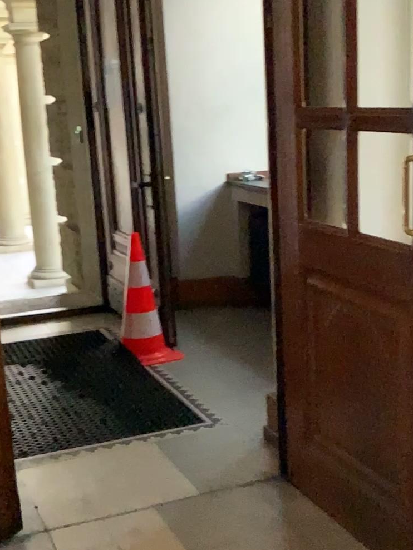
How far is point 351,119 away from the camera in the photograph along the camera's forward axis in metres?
2.79

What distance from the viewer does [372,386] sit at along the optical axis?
2.80m

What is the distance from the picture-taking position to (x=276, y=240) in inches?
130

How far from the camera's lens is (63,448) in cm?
391

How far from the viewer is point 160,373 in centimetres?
494

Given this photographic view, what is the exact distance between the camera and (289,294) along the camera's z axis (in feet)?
10.6

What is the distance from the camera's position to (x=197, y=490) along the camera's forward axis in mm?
3442

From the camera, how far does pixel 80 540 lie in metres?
3.08

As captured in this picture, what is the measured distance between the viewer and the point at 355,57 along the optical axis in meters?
3.22
